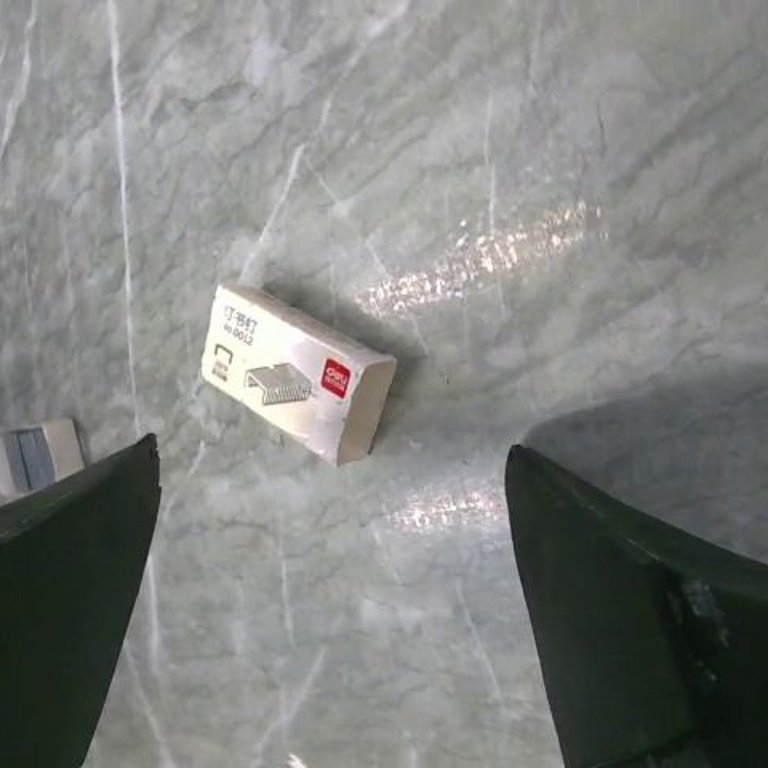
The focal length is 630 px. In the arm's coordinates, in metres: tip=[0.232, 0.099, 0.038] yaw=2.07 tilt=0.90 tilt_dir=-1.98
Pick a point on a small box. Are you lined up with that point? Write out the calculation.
Small box: at (306, 376)
Going straight down, the gripper lands at: (400, 430)
Gap right in the image ≈ -0.019 m
Gap up in the image ≈ 0.016 m
Image right, in the arm's axes = (cos(yaw), sin(yaw)) = (cos(2.07), sin(2.07)) = (-0.479, 0.878)
Image up, in the arm's axes = (-sin(yaw), cos(yaw)) = (-0.878, -0.479)
Move = gap right * image right + gap up * image up = -0.019 * (-0.479, 0.878) + 0.016 * (-0.878, -0.479) = (-0.005, -0.024) m
Target = tip + move = (0.232, 0.099) + (-0.005, -0.024) = (0.227, 0.075) m
Distance to move = sqrt((-0.005)^2 + (-0.024)^2) = 0.025 m
Lined up (within 0.02 m)? 0.025 >= 0.02, so no
